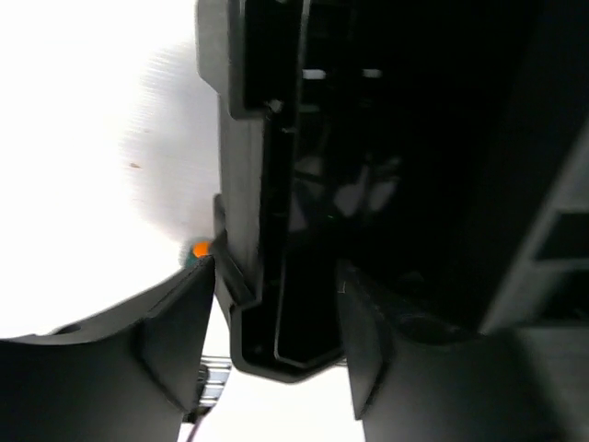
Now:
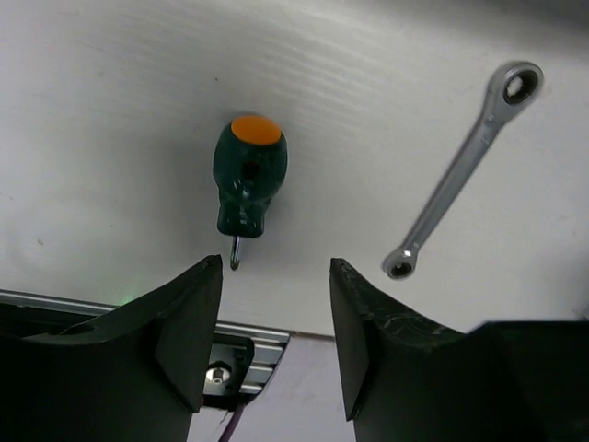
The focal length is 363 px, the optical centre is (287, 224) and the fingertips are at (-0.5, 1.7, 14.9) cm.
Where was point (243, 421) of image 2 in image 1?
[202, 430]
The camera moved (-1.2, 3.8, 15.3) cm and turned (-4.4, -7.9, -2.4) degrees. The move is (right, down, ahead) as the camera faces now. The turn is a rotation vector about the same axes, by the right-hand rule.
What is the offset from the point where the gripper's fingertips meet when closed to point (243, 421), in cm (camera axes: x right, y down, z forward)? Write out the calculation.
In image 1: (202, 430)
Lens distortion: small
Corrected for the turn = (202, 430) rotated by (4.4, 7.9, 2.4) degrees = (248, 388)
Shift in y = 388 - 421 = -33 px
Pixels from centre = 388 - 224 = 164 px
Depth = (focal length × move down - pixels from centre × move ahead) / shift = (363 × 3.8 - 164 × 15.3) / (-33) = (1379.4 - 2509.2) / (-33) = -1129.8 / (-33) = 34.2 cm
Right of the camera = (x - centre x) × depth / focal length = (243 - 287) × 34.2 / 363 = -4.1 cm
Down from the camera = (y - centre y) × depth / focal length = (421 - 224) × 34.2 / 363 = 18.6 cm
Offset = (right, down, depth) - fingertips = (-4.1, 18.6, 34.2) - (-0.5, 1.7, 14.9) = (-3.6, 16.9, 19.3) cm
Between the fingers? no
